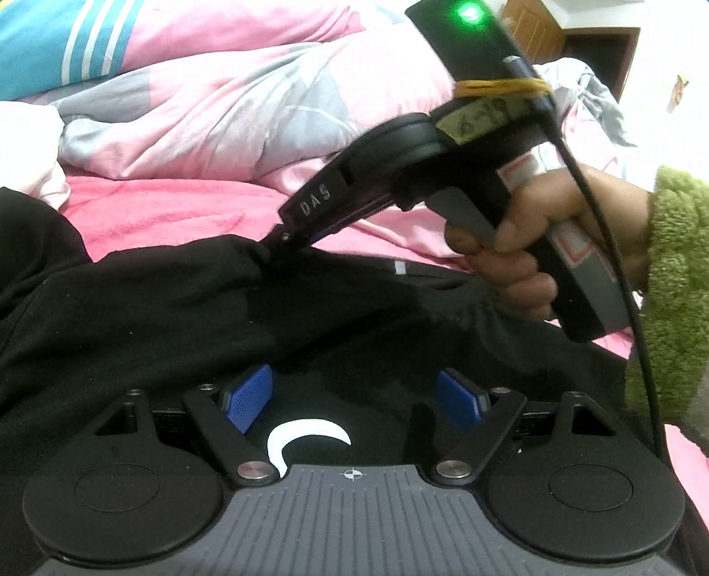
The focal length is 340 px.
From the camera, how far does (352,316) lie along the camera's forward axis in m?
0.172

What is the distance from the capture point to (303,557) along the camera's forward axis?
39 millimetres

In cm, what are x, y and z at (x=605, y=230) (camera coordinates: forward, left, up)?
(9.4, -9.0, 2.1)

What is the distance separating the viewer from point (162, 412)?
0.267 ft

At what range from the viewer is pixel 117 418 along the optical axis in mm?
73

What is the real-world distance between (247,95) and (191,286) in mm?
232

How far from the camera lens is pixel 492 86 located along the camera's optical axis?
81 mm

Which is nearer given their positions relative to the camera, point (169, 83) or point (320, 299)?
point (320, 299)

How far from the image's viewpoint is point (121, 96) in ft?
0.778

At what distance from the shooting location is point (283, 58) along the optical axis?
0.985 feet

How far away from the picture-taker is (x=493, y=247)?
0.135m

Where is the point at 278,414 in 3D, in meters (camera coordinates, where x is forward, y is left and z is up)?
(0.126, 0.031, -0.051)

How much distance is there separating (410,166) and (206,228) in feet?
0.601

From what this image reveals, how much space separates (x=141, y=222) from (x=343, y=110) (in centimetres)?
24.0

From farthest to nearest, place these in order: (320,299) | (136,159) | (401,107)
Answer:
(401,107), (136,159), (320,299)

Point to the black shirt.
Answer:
(173, 312)

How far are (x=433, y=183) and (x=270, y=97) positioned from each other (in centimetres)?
25.4
